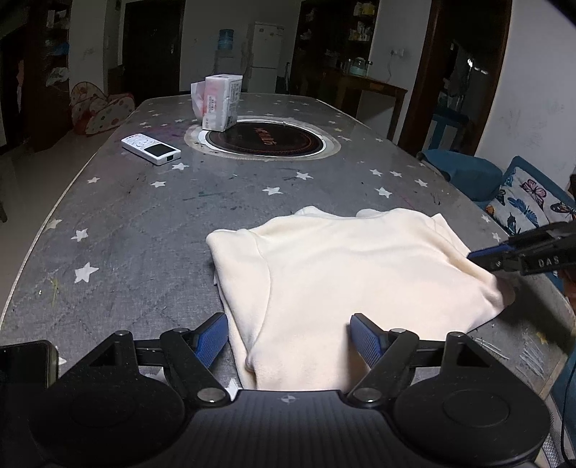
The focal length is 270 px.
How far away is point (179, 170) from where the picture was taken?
34.6cm

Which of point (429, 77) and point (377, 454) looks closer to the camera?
point (377, 454)

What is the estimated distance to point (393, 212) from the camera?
0.925 feet

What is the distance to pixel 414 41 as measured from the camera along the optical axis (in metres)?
1.747

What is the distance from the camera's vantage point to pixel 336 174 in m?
0.394

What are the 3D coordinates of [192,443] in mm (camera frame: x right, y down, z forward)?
(-20, 40, 42)

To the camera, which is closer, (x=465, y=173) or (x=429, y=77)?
(x=465, y=173)

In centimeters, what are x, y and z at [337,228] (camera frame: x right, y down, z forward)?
(4.4, -2.3, 24.6)

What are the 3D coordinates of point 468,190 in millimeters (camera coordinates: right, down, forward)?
(964, -336, 1179)

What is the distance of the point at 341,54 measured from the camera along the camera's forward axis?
291.2cm

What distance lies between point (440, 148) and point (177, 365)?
361.5 cm

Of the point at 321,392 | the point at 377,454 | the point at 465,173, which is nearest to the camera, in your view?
the point at 377,454

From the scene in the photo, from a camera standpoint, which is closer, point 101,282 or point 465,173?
point 101,282

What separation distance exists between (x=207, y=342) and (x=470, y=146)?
7.560ft

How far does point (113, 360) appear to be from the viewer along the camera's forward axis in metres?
0.073

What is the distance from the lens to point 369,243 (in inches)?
9.32

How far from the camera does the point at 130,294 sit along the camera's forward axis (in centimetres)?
18.4

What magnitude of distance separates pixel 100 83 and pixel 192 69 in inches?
65.63

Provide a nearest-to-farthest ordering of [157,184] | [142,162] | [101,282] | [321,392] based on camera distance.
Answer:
[321,392]
[101,282]
[157,184]
[142,162]

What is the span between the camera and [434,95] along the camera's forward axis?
2002 mm

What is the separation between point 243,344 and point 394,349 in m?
0.097

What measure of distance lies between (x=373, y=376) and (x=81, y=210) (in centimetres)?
35.0

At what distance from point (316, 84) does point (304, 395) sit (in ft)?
10.592
